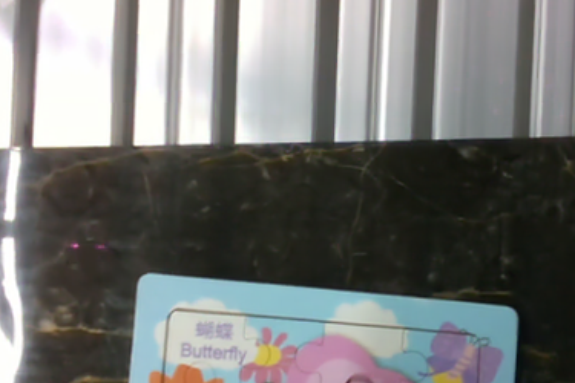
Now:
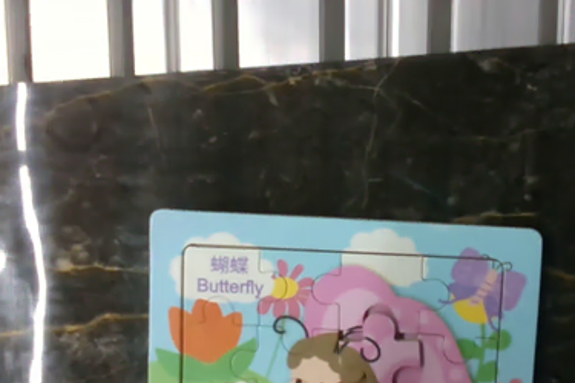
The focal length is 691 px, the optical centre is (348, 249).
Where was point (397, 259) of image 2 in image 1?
[379, 331]
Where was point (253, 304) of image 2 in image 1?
[236, 370]
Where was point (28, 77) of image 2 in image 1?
[28, 143]
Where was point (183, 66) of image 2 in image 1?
[181, 140]
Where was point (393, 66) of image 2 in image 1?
[379, 149]
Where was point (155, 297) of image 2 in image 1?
[137, 362]
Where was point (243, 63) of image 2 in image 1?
[238, 140]
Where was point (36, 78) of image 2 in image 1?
[35, 144]
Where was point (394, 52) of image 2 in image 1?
[381, 137]
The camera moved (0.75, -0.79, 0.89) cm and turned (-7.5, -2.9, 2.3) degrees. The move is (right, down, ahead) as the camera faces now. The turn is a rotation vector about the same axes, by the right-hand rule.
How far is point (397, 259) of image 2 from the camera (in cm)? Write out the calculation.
Same point in image 1: (379, 331)
Lens distortion: small
With the camera's turn undone = (379, 331) rotated by (7.5, 2.9, -2.3) degrees = (415, 238)
Shift in y = 238 − 259 = -21 px
Pixels from centre = 238 − 249 = -11 px
Depth = (focal length × move down − pixels from centre × move ahead) / shift = (691 × (-0.79) − (-11) × 0.89) / (-21) = (-545.89 − (-9.79)) / (-21) = -536.1 / (-21) = 25.5 cm
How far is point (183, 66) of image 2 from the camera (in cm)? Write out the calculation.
Same point in image 1: (181, 140)
Lens distortion: small
With the camera's turn undone = (181, 140) rotated by (7.5, 2.9, -2.3) degrees = (207, 53)
Shift in x = 207 − 183 = 24 px
Pixels from centre = 207 − 348 = -141 px
Depth = (focal length × move right − pixels from centre × move ahead) / shift = (691 × 0.75 − (-141) × 0.89) / 24 = (518.25 − (-125.49)) / 24 = 643.74 / 24 = 26.8 cm
